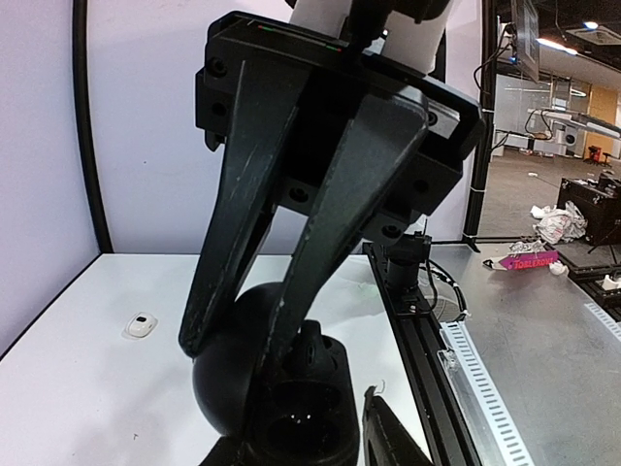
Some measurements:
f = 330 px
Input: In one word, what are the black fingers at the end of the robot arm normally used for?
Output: Gripping
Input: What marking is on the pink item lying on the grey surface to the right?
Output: Lettering along its side
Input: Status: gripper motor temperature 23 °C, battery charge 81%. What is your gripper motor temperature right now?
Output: My gripper motor temperature is 23 °C.
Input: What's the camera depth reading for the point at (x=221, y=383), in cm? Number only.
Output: 6.4
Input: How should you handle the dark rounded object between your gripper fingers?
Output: Grip it firmly but gently
